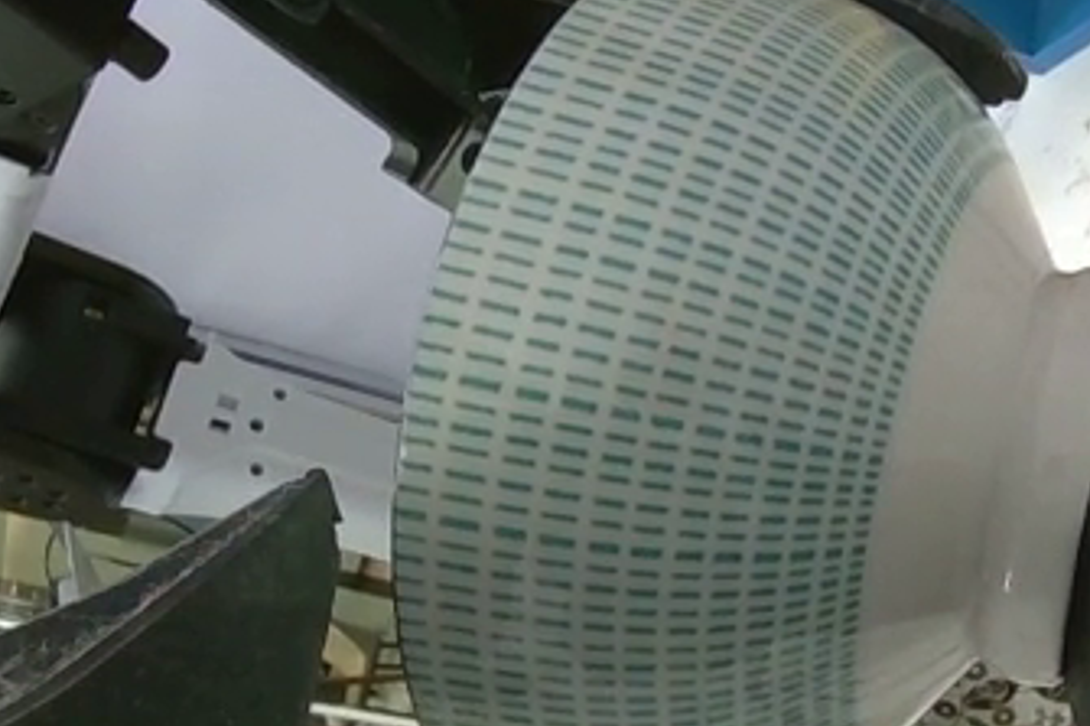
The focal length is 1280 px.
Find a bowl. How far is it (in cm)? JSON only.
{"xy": [769, 408], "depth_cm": 12.0}
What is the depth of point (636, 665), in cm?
12.2
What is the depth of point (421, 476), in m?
0.12
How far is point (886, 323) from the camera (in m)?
0.13
